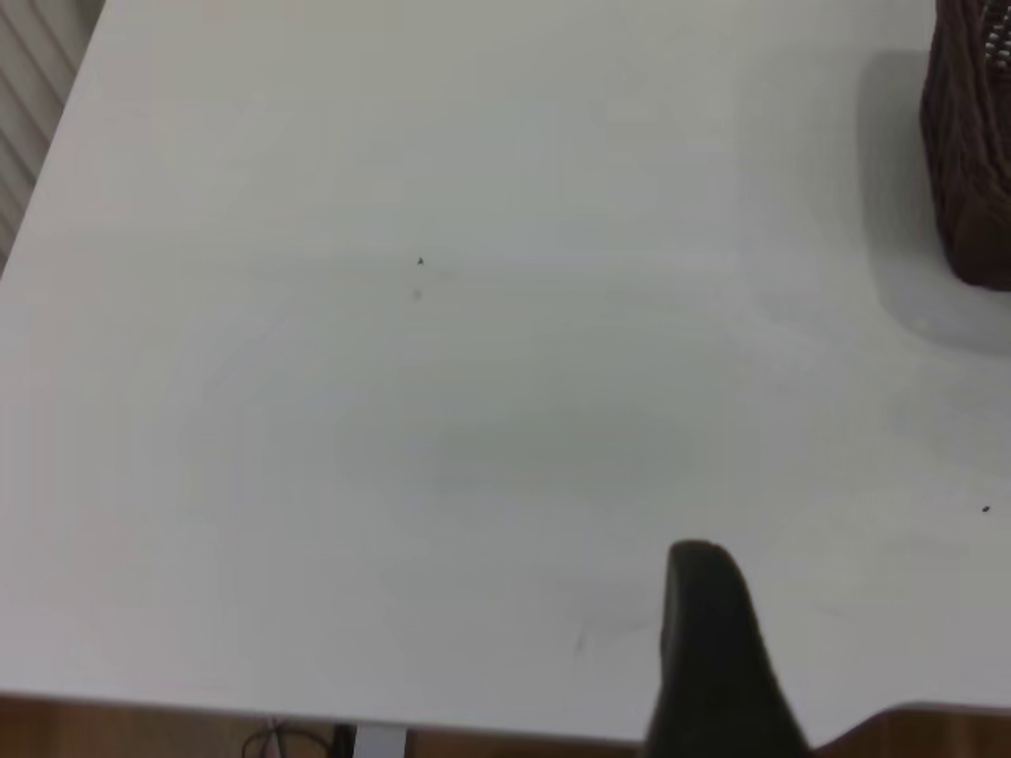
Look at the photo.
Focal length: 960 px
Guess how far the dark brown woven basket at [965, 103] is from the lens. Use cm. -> Around 44.5 cm
